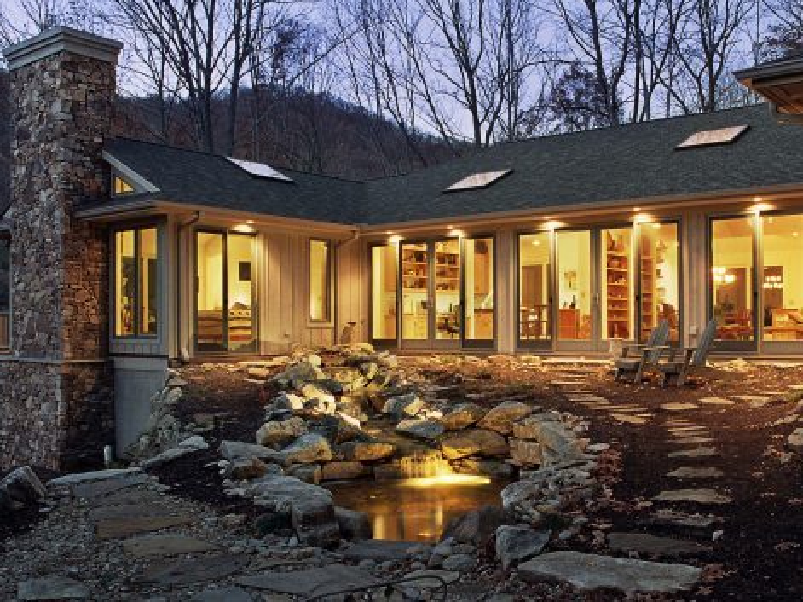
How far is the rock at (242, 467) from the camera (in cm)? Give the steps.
Edge pixels: (223, 470), (266, 467)
Actual span ≈ 38.7 cm
Apparent span = √((266 - 223)² + (470 - 467)²) = 43 px
Focal length ≈ 890 px
Distance from the camera = focal length · actual span / apparent span = 890 · 38.7 / 43 = 801.0 cm
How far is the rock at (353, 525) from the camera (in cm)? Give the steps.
Edge pixels: (336, 521), (371, 521)
Actual span ≈ 26.0 cm
Apparent span = 371 - 336 = 35 px
Distance from the camera = focal length · actual span / apparent span = 890 · 26.0 / 35 = 661.1 cm
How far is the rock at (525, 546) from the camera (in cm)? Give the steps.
Edge pixels: (494, 540), (549, 540)
Actual span ≈ 31.3 cm
Apparent span = 549 - 494 = 55 px
Distance from the camera = focal length · actual span / apparent span = 890 · 31.3 / 55 = 506.5 cm
